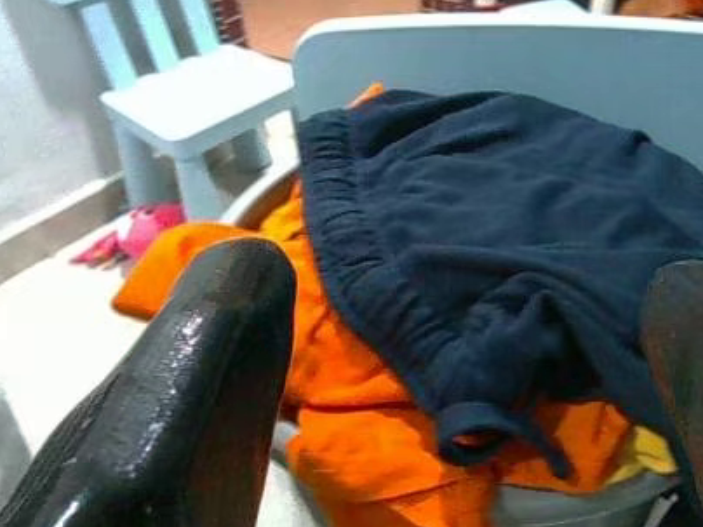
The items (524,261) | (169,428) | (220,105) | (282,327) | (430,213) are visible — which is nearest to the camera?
(169,428)

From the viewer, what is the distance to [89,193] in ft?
4.643

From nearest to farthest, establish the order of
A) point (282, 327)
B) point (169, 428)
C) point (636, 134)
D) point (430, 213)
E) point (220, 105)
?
point (169, 428) < point (282, 327) < point (430, 213) < point (636, 134) < point (220, 105)

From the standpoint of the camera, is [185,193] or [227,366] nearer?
[227,366]

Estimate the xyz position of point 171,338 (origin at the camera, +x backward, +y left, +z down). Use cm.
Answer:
(-7.2, 1.8, 0.7)

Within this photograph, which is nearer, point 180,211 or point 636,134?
point 636,134

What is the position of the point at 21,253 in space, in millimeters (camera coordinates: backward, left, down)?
(-1359, 600, -21)

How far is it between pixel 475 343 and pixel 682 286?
194 mm

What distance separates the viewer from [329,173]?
17.52 inches

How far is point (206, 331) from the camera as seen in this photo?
0.073 m

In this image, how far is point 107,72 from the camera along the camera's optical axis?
1.307 meters

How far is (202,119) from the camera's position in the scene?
120.7 centimetres

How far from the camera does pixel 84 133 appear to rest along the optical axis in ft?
4.525

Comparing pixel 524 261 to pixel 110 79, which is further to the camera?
pixel 110 79

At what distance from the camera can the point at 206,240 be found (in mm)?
396

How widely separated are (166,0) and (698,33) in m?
1.107

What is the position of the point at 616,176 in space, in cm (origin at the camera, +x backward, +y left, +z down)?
(-43.6, -17.1, -5.6)

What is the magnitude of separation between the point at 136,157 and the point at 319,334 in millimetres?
1107

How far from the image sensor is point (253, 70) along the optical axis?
133.1 cm

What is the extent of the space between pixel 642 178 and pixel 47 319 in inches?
43.75

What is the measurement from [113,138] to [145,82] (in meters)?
0.151

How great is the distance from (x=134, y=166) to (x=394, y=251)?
3.623ft

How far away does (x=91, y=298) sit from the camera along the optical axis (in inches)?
51.35
